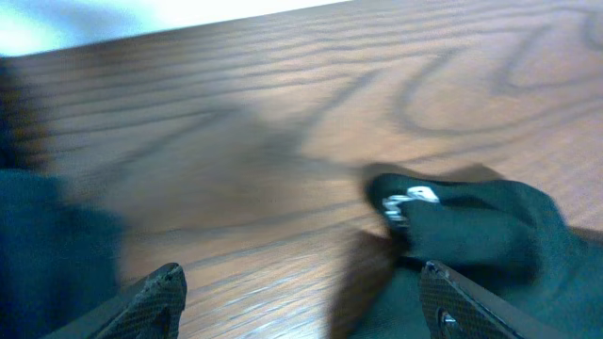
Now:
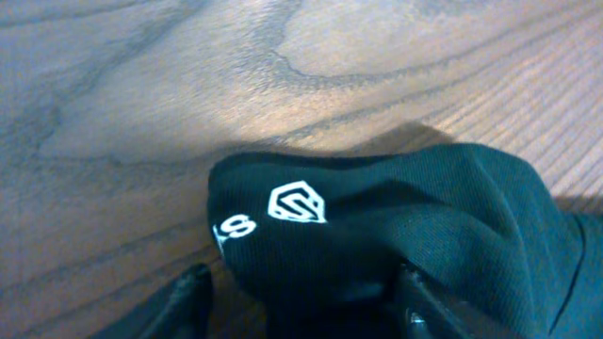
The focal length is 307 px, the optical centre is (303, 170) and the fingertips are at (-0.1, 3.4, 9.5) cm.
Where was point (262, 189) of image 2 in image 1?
[404, 189]
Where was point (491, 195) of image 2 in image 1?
[529, 210]
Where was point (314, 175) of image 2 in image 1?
[427, 186]
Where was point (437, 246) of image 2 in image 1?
[493, 231]
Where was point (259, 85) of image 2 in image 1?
[393, 131]
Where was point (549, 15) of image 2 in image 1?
[584, 101]
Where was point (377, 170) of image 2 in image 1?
[462, 189]
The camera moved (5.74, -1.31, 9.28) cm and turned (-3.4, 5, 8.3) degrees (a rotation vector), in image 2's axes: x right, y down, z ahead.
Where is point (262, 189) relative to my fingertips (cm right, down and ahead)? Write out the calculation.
Match in image 1: (404, 189)
Lens distortion: small
Without the rotation = (404, 189) rotated by (3.4, -5, -8.3) degrees = (375, 158)
Disparity in x = 375 - 262 = 113 px
Pixels from centre = 375 - 303 = 72 px
Depth = (focal length × move right - pixels from centre × move ahead) / disparity = (307 × 5.74 - 72 × 9.28) / 113 = (1762.18 - 668.16) / 113 = 1094.02 / 113 = 9.7 cm
Right of the camera = (x - centre x) × depth / focal length = (262 - 303) × 9.7 / 307 = -1.3 cm
Down from the camera = (y - centre y) × depth / focal length = (189 - 170) × 9.7 / 307 = 0.6 cm
From the fingertips = (right, down, depth) - fingertips = (-1.3, 0.6, 9.7) - (-0.1, 3.4, 9.5) = (-1.2, -2.8, 0.2) cm
If I closed now, would that point be between the fingertips? no
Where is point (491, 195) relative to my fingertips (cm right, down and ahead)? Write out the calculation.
Match in image 1: (529, 210)
Lens distortion: small
Without the rotation = (529, 210) rotated by (3.4, -5, -8.3) degrees = (491, 161)
Disparity in y = 161 - 195 = -34 px
Pixels from centre = 161 - 170 = -9 px
Depth = (focal length × move down - pixels from centre × move ahead) / disparity = (307 × (-1.31) - (-9) × 9.28) / (-34) = (-402.17 - (-83.52)) / (-34) = -318.65 / (-34) = 9.4 cm
Right of the camera = (x - centre x) × depth / focal length = (491 - 303) × 9.4 / 307 = 5.8 cm
Down from the camera = (y - centre y) × depth / focal length = (195 - 170) × 9.4 / 307 = 0.8 cm
From the fingertips = (right, down, depth) - fingertips = (5.8, 0.8, 9.4) - (-0.1, 3.4, 9.5) = (5.9, -2.6, -0.1) cm
If I closed now, would that point be between the fingertips? no
